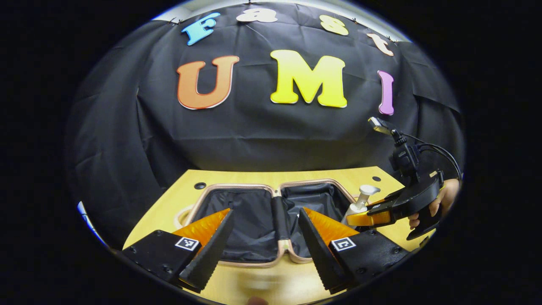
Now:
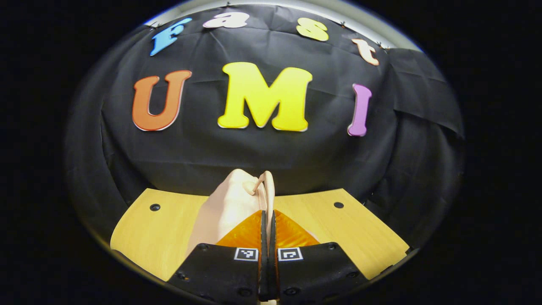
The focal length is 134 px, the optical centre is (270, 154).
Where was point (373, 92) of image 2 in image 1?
[394, 78]
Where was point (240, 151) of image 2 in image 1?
[291, 124]
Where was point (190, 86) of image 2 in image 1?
[239, 69]
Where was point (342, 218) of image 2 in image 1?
[381, 189]
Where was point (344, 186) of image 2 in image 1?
[377, 163]
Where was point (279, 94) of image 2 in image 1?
[321, 76]
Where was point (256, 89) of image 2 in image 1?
[301, 71]
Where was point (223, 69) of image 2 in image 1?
[271, 55]
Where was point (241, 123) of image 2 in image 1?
[292, 98]
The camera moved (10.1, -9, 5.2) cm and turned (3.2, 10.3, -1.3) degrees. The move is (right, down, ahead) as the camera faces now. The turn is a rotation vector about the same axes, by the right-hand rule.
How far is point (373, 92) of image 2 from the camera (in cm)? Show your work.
Match in image 1: (394, 78)
Lens distortion: too large to triangulate
Depth ≈ 47.6 cm
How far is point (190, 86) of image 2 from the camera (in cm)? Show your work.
Match in image 1: (239, 69)
Lens distortion: too large to triangulate
Depth ≈ 36.9 cm
